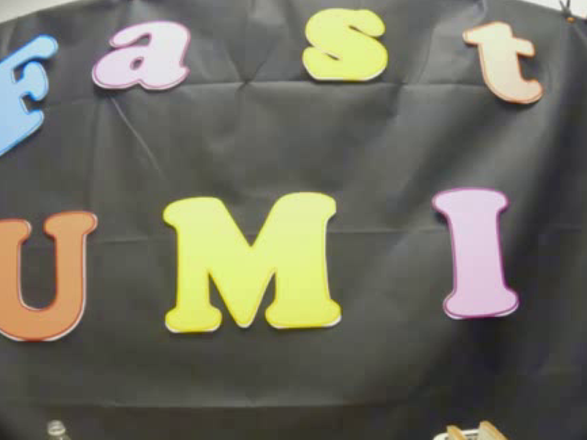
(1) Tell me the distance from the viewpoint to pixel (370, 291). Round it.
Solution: Estimated at 86 centimetres.
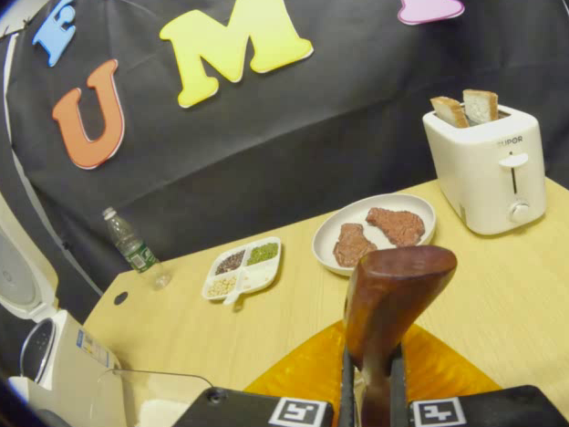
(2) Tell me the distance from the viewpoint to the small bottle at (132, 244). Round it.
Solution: Estimated at 59 centimetres.
